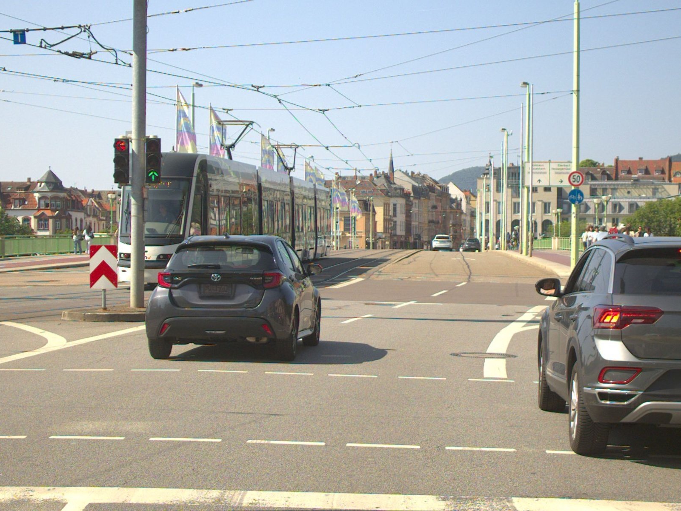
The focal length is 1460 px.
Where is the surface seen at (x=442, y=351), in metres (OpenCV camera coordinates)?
(1.33, 1.26, 19.22)

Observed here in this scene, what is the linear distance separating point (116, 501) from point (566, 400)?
533cm

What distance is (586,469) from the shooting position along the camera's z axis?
9644mm

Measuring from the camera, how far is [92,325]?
23.5 m

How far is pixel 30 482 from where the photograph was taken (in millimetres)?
8794

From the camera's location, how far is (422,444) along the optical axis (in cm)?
1074

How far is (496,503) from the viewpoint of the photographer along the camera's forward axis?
8.37 metres

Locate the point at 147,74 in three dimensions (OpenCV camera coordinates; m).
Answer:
(-3.47, -3.23, 26.12)

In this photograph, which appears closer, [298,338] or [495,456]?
[495,456]

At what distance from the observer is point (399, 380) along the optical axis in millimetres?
15317

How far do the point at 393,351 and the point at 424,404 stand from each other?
5888 mm

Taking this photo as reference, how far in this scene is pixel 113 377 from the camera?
15.0m

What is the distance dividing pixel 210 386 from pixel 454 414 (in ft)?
8.97

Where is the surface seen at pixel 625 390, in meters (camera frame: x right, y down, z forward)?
(1.86, 0.88, 9.56)

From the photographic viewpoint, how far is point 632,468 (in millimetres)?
9860

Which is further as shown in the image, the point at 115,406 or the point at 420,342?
the point at 420,342

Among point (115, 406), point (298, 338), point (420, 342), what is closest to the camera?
point (115, 406)

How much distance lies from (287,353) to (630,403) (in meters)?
7.40

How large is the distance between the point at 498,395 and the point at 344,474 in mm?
5100

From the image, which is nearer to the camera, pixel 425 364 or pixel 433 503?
pixel 433 503

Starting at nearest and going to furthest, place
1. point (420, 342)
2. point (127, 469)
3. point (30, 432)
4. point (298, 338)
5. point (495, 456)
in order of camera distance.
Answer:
point (127, 469) → point (495, 456) → point (30, 432) → point (298, 338) → point (420, 342)

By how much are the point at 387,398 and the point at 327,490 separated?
5014 mm

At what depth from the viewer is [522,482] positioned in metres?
9.18
